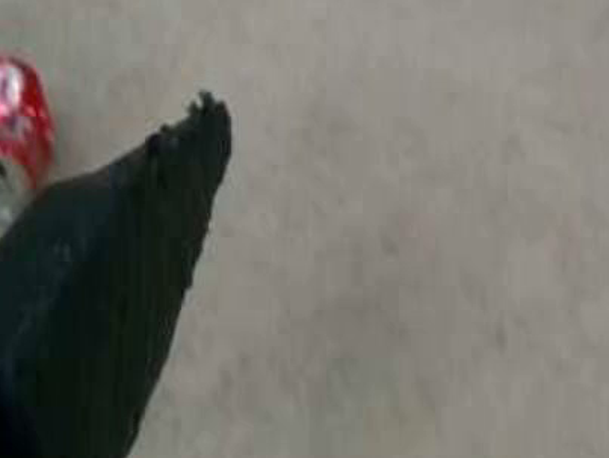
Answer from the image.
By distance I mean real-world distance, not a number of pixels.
The direct distance between pixel (603, 239) and pixel (340, 434) works out to 12.8 inches.
Pixel (526, 209) appears at a camera distance of 29.3 inches.
The distance from the camera to pixel (603, 239) is 28.4 inches.
Pixel (523, 80) is at a depth of 35.2 inches.
